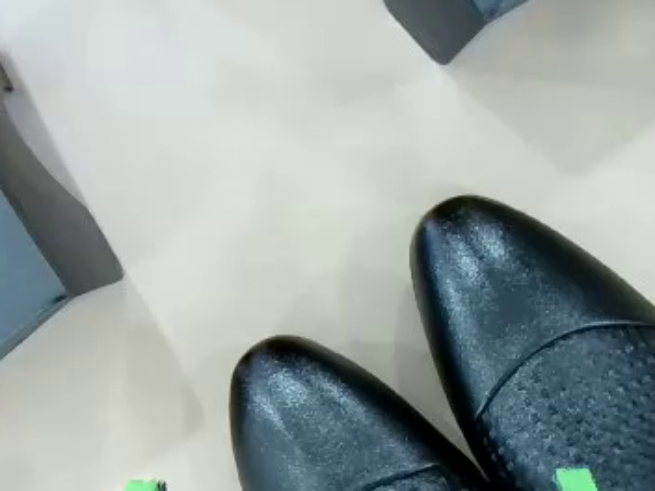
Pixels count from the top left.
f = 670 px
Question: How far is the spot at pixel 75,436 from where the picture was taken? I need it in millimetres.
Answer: 261 mm.

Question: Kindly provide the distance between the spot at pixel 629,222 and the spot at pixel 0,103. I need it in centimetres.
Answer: 27.2 cm.

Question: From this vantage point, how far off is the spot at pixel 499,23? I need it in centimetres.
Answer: 27.2 cm.

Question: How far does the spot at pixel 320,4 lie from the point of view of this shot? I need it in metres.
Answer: 0.286 m.

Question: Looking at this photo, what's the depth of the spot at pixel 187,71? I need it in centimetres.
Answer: 28.9 cm.

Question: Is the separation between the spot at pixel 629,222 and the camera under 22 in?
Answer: Yes.

